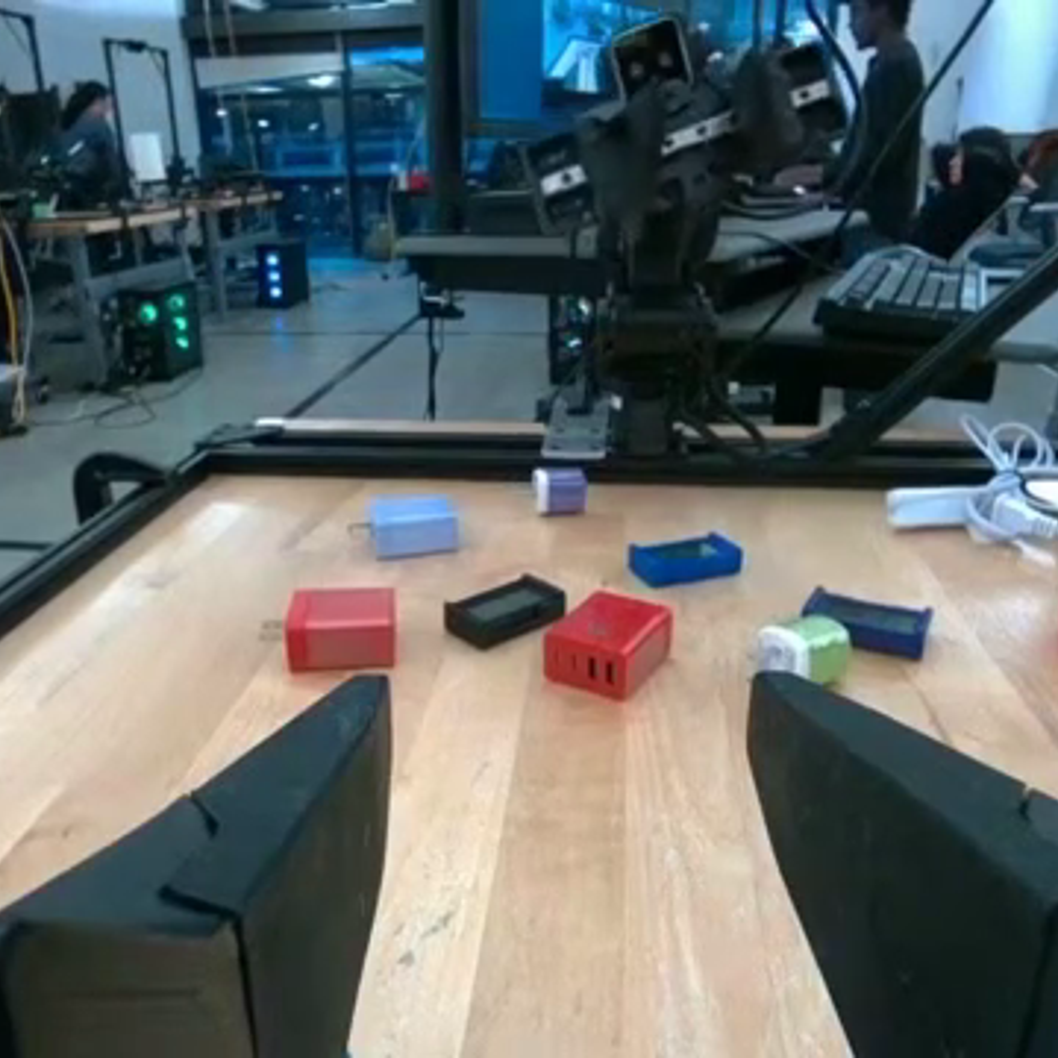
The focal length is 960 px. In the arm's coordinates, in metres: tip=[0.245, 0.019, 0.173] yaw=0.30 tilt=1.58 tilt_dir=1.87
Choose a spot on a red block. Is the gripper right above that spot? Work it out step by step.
Red block: pixel (609, 642)
Where the gripper would land: below the picture
Offset right in the picture ≈ 0.048 m
Offset up in the picture ≈ 0.321 m
Picture right, in the arm's axes = (cos(yaw), sin(yaw)) = (cos(0.30), sin(0.30)) = (0.955, 0.296)
Picture up, in the arm's axes = (-sin(yaw), cos(yaw)) = (-0.296, 0.955)
Move = offset right · picture right + offset up · picture up = 0.048 · (0.955, 0.296) + 0.321 · (-0.296, 0.955) = (-0.049, 0.321) m
Goal = tip + move = (0.245, 0.019) + (-0.049, 0.321) = (0.196, 0.340) m
Length of the move = √((-0.049)² + 0.321²) = 0.325 m
Lined up (within 0.02 m)? 0.325 ≥ 0.02, so no
